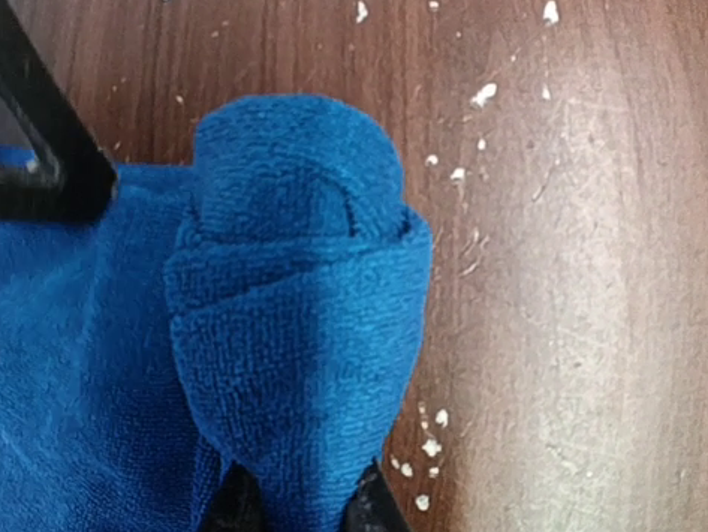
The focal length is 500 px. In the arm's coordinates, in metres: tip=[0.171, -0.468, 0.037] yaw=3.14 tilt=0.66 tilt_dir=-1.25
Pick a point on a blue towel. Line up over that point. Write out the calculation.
Blue towel: at (98, 366)
Spot straight below the gripper: (327, 444)
Error right in the image ≈ -0.059 m
Error up in the image ≈ 0.018 m
Image right, in the arm's axes = (cos(yaw), sin(yaw)) = (cos(3.14), sin(3.14)) = (-1.000, 0.002)
Image up, in the arm's axes = (-sin(yaw), cos(yaw)) = (-0.002, -1.000)
Move = error right × image right + error up × image up = -0.059 × (-1.000, 0.002) + 0.018 × (-0.002, -1.000) = (0.059, -0.018) m
New position = tip + move = (0.171, -0.468) + (0.059, -0.018) = (0.230, -0.486) m
Length of the move = √(0.059² + (-0.018)²) = 0.062 m
Lined up before the move (within 0.02 m)? 0.062 ≥ 0.02, so no
